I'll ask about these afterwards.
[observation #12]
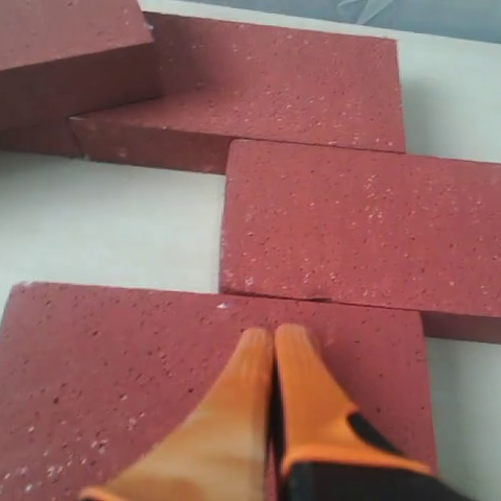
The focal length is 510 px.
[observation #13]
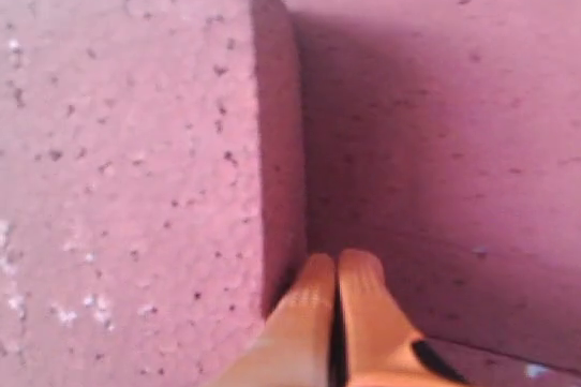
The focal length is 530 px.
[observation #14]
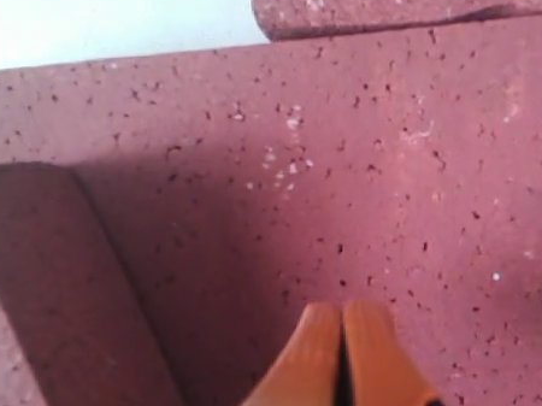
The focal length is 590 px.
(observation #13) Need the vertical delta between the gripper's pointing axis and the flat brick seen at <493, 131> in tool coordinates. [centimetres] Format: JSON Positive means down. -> {"down_cm": -2.8}
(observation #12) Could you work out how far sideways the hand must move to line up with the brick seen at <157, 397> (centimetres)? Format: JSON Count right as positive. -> {"right_cm": -6.3}
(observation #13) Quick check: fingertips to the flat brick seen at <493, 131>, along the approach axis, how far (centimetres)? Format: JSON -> {"answer_cm": 2.9}
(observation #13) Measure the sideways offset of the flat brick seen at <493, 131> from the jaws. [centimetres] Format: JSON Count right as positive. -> {"right_cm": 4.1}
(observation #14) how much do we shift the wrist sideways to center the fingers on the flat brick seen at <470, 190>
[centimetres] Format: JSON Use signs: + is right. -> {"right_cm": 3.4}
